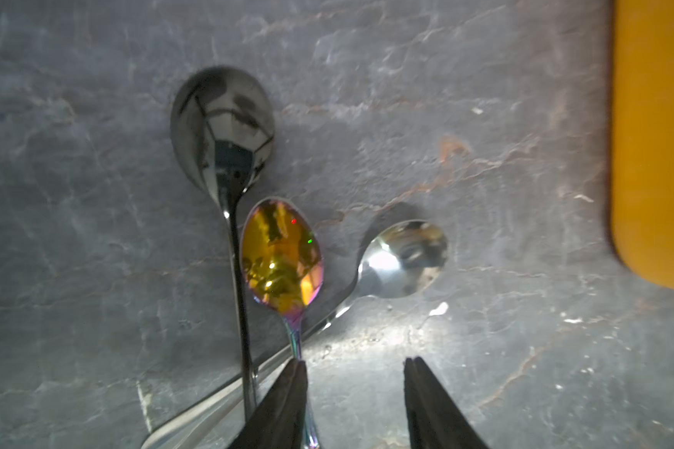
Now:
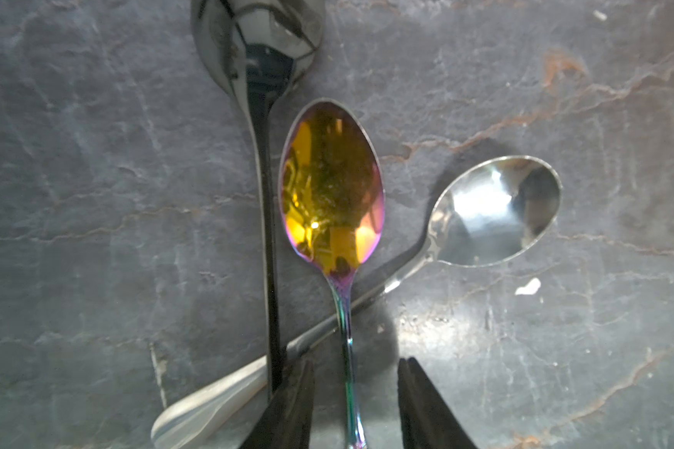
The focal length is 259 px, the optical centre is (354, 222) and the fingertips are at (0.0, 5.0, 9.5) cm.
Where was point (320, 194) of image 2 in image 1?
[272, 258]
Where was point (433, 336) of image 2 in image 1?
[368, 353]
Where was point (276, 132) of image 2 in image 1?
[238, 208]
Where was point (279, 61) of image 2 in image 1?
[240, 153]
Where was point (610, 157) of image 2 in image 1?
[492, 209]
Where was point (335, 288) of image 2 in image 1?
[288, 324]
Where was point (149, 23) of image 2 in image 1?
[133, 132]
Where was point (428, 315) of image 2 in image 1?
[363, 337]
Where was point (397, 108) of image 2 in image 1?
[331, 184]
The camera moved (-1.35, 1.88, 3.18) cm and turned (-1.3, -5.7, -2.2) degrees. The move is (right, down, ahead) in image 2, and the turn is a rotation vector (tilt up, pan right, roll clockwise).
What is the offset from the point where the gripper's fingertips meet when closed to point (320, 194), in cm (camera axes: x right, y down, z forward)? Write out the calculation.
Same point in image 1: (272, 258)
Lens distortion: small, but non-square pixels can throw off triangulation
Estimated depth ≈ 8.1 cm
Right of the camera = (x − centre x) × depth ÷ focal length = (320 − 354) × 8.1 ÷ 259 = -1.1 cm
Down from the camera = (y − centre y) × depth ÷ focal length = (194 − 222) × 8.1 ÷ 259 = -0.9 cm
Offset = (right, down, depth) − fingertips = (-1.1, -0.9, 8.1) − (0.0, 5.0, 9.5) = (-1.1, -5.9, -1.4) cm
Would the fingertips close on that exact spot? no
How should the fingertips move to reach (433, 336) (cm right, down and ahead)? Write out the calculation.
Same point in image 1: (368, 353)
Lens distortion: small
Without the rotation = (368, 353) rotated by (1.3, 5.7, 2.2) degrees = (389, 348)
Shift in x = 389 − 433 = -44 px
Pixels from centre = 389 − 354 = 35 px
Depth = (focal length × move right − pixels from centre × move ahead) ÷ shift = (259 × (-1.35) − 35 × 3.18) ÷ (-44) = (-349.65 − 111.3) ÷ (-44) = -460.95 ÷ (-44) = 10.5 cm
Right of the camera ≈ 3.2 cm
Down from the camera ≈ 4.3 cm
Offset = (right, down, depth) − fingertips = (3.2, 4.3, 10.5) − (0.0, 5.0, 9.5) = (3.2, -0.7, 1.0) cm
Would the fingertips close on that exact spot? maybe
